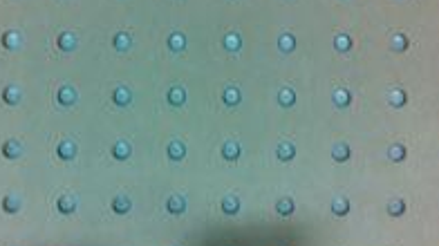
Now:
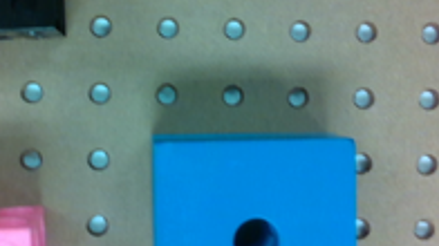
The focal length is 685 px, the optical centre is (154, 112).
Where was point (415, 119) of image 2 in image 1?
out of view
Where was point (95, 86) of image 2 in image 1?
out of view
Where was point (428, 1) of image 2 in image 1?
out of view
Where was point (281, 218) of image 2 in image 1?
out of view
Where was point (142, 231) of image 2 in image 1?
out of view
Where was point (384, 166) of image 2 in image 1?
out of view
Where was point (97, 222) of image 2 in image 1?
out of view
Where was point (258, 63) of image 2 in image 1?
out of view
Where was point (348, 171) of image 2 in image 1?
out of view
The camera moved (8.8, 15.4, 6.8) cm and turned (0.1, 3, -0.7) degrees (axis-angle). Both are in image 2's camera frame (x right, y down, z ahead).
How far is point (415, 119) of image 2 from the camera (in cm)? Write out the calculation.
Match in image 1: out of view, so can't triangulate
Depth by eye ≈ 26.6 cm
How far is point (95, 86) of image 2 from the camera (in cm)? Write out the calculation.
Match in image 1: out of view, so can't triangulate
Depth by eye ≈ 25.9 cm
